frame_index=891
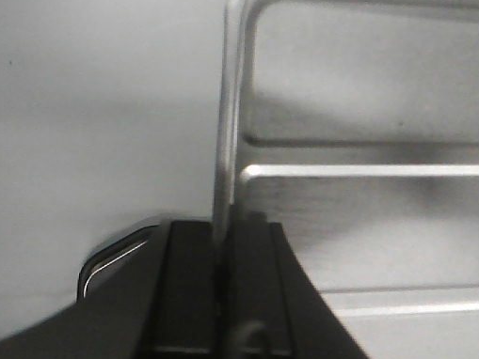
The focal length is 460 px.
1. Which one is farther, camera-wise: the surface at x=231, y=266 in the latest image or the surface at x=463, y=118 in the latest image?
The surface at x=463, y=118 in the latest image.
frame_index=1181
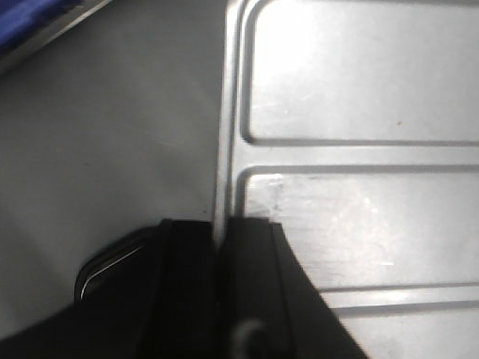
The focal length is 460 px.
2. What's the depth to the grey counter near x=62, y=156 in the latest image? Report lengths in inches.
36.5 inches.
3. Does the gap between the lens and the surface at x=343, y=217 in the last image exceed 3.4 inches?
Yep.
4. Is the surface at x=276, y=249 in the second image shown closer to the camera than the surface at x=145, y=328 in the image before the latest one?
Nope.
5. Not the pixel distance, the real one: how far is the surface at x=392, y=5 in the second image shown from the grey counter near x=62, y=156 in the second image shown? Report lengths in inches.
35.0 inches.
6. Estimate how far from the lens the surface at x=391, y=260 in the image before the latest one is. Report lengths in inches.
6.5 inches.
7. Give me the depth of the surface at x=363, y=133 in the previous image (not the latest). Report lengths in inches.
5.8 inches.
